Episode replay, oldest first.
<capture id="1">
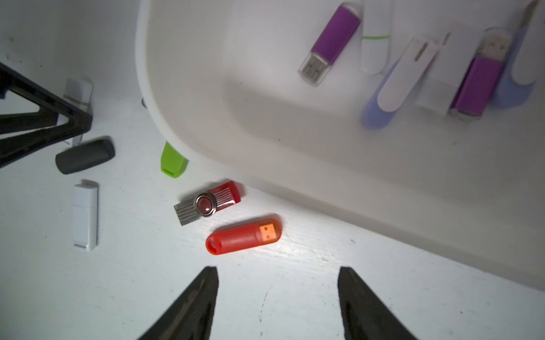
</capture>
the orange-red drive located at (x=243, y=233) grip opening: 1.7 centimetres
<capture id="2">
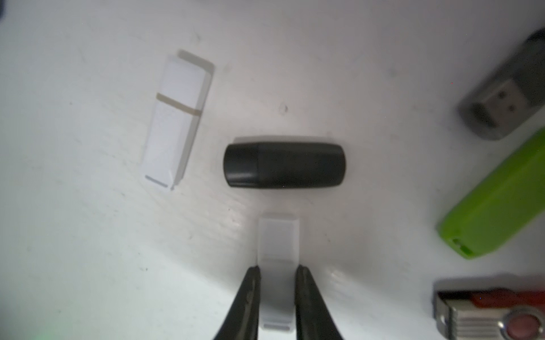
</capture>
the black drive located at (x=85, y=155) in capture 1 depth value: 16.2 centimetres
